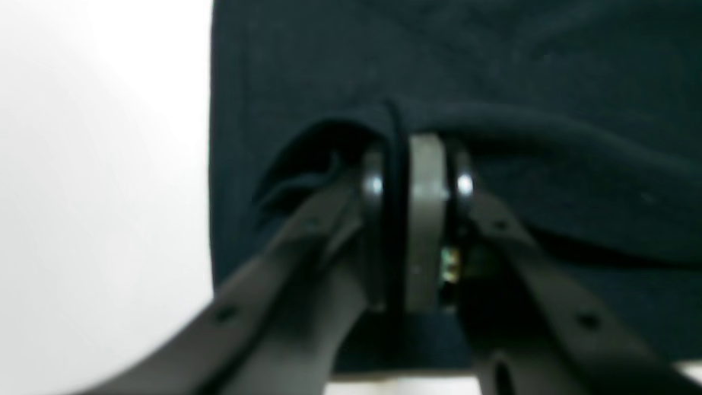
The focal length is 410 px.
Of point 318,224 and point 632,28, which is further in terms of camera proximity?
point 632,28

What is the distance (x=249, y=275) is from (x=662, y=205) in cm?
15.8

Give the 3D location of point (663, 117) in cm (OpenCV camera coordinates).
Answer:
(14.0, -3.6, 16.8)

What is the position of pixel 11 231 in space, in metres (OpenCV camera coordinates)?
(-0.108, 0.011, 0.147)

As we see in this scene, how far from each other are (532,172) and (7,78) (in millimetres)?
181

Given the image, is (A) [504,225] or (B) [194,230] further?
(B) [194,230]

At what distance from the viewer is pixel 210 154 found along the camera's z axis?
0.15 m

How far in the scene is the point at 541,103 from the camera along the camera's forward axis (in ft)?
0.54

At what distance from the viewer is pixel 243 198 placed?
14.7 centimetres

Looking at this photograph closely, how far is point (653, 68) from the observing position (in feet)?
0.56

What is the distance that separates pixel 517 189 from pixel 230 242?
0.337 ft

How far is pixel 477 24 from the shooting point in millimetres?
167

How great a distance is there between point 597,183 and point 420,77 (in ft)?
0.26

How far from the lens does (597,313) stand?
6.0 cm

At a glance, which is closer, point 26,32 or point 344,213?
point 344,213

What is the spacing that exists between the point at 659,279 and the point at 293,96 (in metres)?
0.16

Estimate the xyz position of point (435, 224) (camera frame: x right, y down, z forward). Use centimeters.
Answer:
(2.0, 0.6, 9.6)

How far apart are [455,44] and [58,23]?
0.14 metres

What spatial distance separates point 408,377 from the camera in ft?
0.49

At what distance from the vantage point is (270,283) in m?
0.07

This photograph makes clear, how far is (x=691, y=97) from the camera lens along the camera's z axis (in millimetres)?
170
